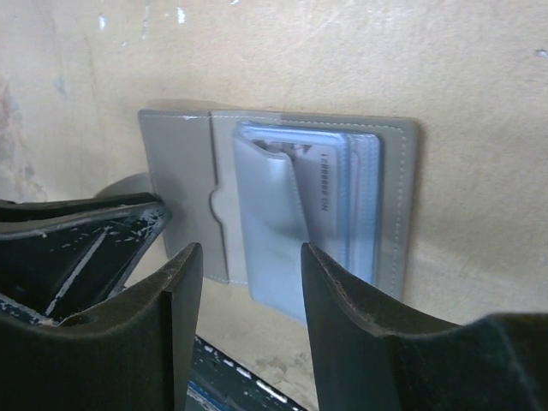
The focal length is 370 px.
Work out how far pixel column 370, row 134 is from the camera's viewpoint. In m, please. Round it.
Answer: Roughly 0.14 m.
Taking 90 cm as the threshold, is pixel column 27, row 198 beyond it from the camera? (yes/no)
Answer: no
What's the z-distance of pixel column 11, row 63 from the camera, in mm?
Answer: It's 313 mm away.
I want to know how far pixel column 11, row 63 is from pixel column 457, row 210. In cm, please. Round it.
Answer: I get 37 cm.
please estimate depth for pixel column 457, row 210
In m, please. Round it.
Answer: That's 0.14 m.
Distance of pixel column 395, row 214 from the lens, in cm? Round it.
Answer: I'd estimate 16 cm.
